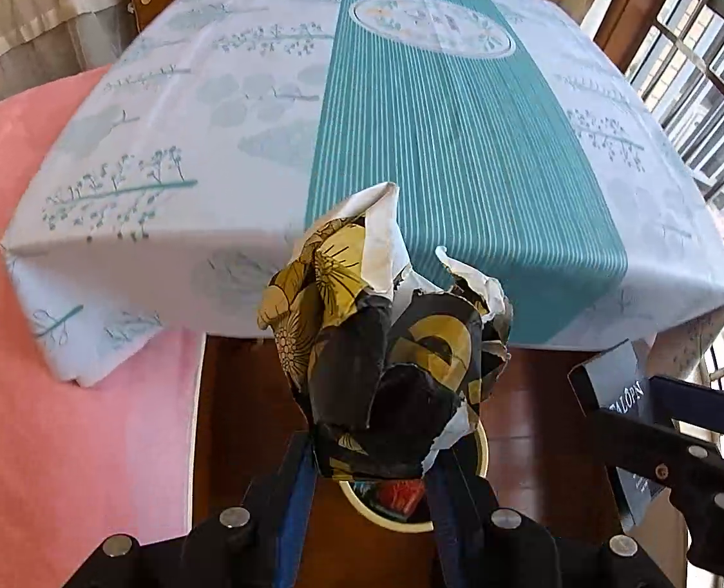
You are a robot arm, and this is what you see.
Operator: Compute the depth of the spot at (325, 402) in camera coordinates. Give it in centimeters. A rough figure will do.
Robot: 9
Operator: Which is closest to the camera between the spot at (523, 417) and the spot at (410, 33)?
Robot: spot at (410, 33)
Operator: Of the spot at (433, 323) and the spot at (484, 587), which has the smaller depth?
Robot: spot at (484, 587)
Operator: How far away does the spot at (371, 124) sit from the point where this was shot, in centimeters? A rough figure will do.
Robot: 27
